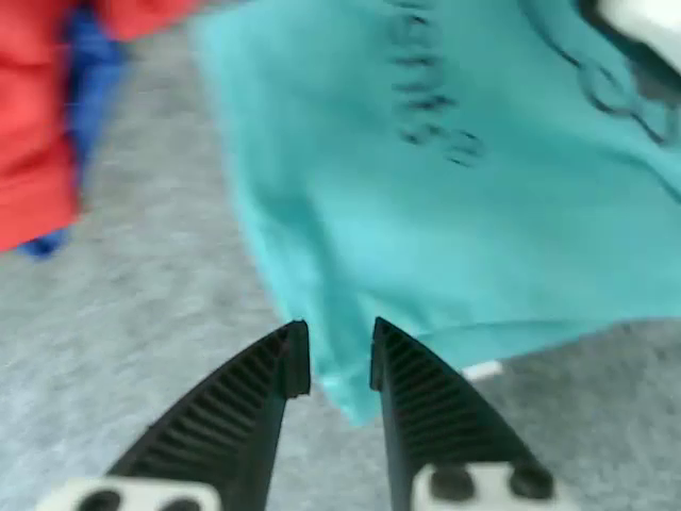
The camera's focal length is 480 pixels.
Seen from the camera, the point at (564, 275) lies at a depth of 19 centimetres.
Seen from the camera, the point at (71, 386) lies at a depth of 21 centimetres.
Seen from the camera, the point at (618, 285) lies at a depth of 19 centimetres.
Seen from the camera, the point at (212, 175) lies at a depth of 18 centimetres.
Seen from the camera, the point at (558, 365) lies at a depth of 20 centimetres.
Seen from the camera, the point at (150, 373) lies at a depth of 21 centimetres.
